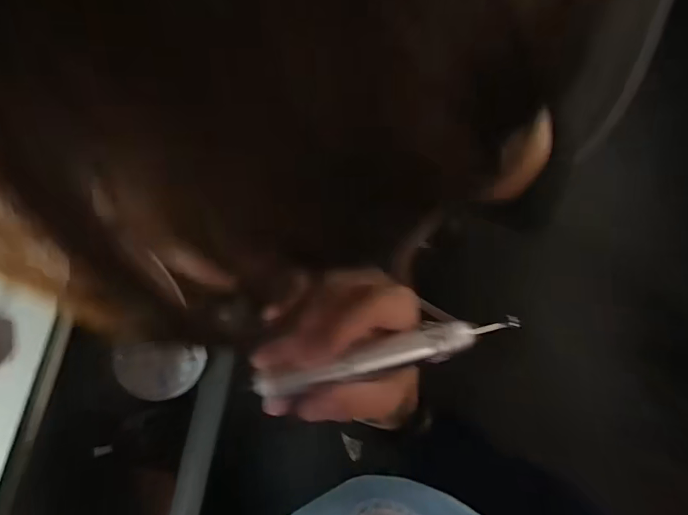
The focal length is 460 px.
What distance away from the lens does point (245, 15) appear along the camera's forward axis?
0.27m

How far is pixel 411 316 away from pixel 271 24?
0.644 ft

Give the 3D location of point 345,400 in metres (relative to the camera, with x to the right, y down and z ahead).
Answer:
(0.001, 0.065, 0.209)

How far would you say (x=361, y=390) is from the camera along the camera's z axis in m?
0.22

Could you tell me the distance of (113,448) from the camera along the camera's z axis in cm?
40.9

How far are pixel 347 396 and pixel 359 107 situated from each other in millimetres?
193

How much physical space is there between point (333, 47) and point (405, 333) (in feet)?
0.62

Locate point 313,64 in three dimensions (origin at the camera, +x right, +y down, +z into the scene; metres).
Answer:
(-0.020, -0.125, 0.295)

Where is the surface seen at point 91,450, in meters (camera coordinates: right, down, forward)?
(-0.222, 0.169, 0.404)

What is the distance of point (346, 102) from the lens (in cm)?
30.7

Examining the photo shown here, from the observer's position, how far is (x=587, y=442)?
3.488 ft

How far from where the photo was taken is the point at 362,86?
1.006 feet

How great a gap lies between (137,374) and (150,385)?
0.62 inches

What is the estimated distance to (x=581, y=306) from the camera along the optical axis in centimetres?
127.9

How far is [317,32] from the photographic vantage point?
290 mm

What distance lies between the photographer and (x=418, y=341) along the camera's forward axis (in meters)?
0.23
